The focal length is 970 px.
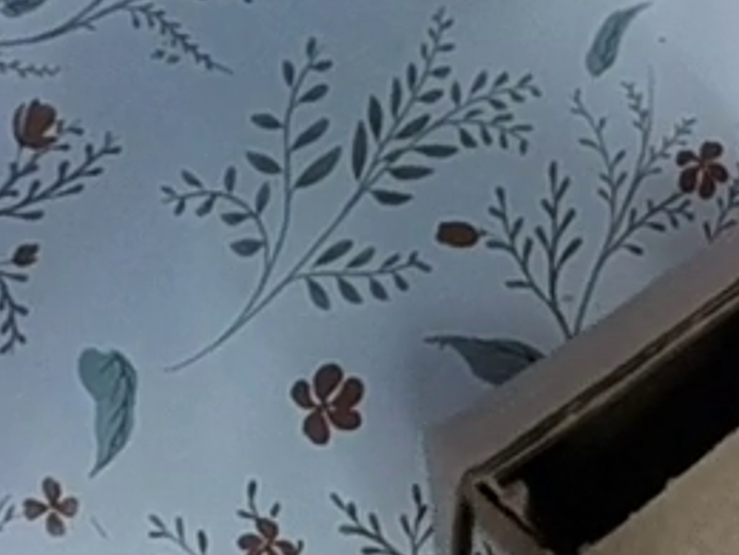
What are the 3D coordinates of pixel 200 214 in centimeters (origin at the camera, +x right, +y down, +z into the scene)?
(-3.8, -1.4, 21.8)

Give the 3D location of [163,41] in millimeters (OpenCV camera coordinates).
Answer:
(-49, -55, 221)

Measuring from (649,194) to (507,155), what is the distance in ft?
0.117

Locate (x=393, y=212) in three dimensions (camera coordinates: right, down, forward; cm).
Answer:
(0.6, -1.5, 22.0)

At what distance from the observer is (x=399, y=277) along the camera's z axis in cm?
21.9

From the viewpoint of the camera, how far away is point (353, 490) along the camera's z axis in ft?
0.705

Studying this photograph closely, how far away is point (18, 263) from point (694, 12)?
0.176 m

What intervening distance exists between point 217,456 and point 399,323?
5.1 cm

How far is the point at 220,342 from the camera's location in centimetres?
21.6

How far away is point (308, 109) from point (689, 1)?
10.0 centimetres

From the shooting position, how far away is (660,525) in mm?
111

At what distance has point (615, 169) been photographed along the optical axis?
0.224m

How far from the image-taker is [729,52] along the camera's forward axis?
228mm

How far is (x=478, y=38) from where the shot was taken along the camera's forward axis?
0.737 ft

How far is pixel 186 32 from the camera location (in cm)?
22.2

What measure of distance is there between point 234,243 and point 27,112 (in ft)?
0.194

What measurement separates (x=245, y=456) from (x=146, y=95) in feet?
0.281

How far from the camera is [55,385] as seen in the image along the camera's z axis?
21.4cm
